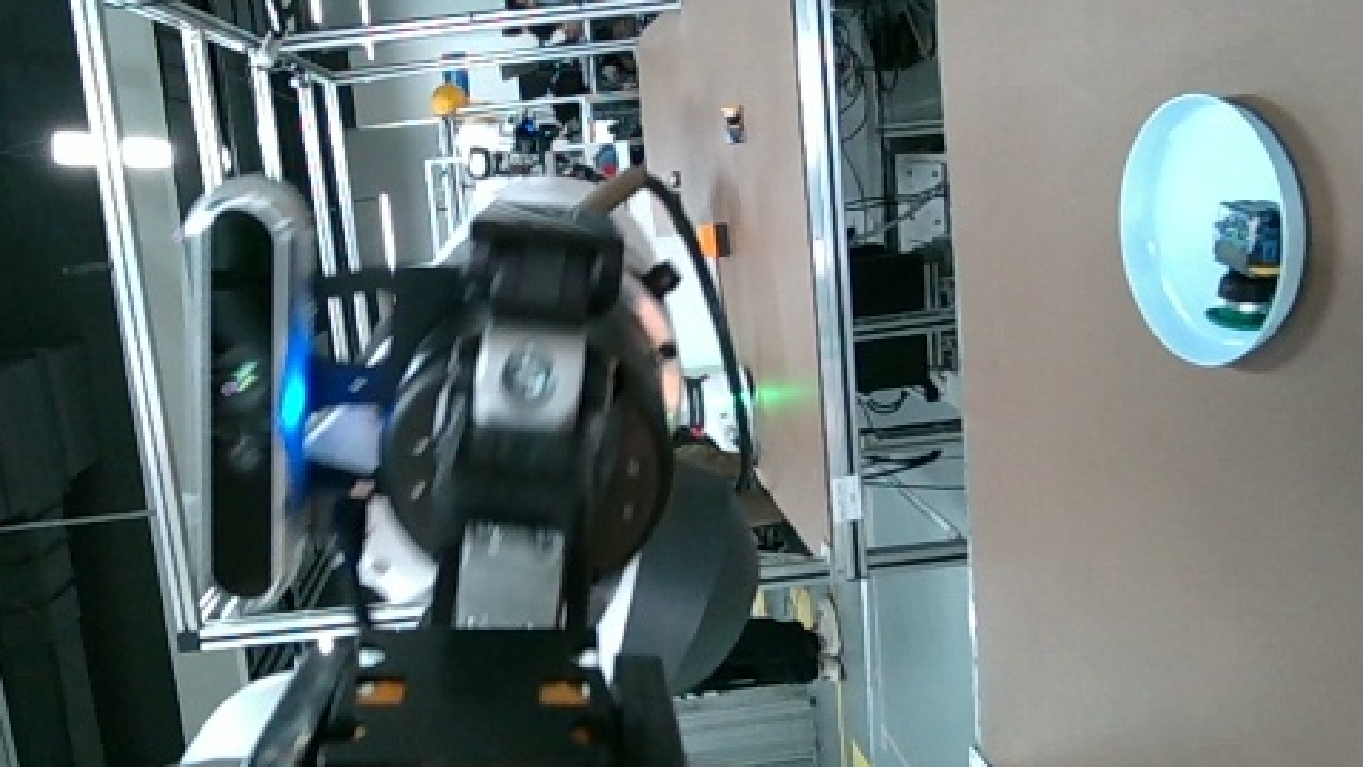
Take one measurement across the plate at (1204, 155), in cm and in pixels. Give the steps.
Actual span: about 17.8 cm
Edge pixels: (1213, 98), (1213, 366)
Apparent span = 366 - 98 = 268 px
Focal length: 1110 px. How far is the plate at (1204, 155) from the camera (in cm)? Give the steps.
Depth = focal length * actual span / apparent span = 1110 * 17.8 / 268 = 73.7 cm
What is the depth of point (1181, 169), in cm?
76.2
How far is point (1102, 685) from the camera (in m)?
0.977
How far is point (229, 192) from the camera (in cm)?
29.7
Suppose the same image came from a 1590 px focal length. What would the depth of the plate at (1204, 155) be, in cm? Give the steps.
Depth = focal length * actual span / apparent span = 1590 * 17.8 / 268 = 105.6 cm
